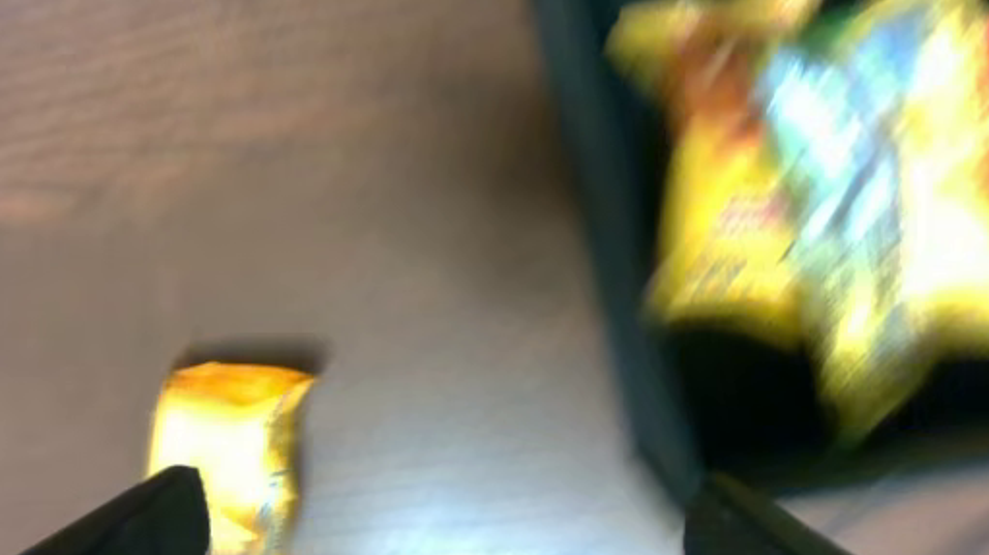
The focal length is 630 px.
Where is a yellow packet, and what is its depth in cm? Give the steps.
Location: (225, 416)
Endpoints: (151, 454), (293, 473)
Size in the image = √((293 − 151)² + (473 − 454)²) = 143 px
True size ≈ 5.3 cm
Distance from the camera = focal length × true size / size in the image = 630 × 5.3 / 143 = 23.3 cm
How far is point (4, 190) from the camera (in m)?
0.28
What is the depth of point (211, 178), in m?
0.26
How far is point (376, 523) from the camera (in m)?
0.24
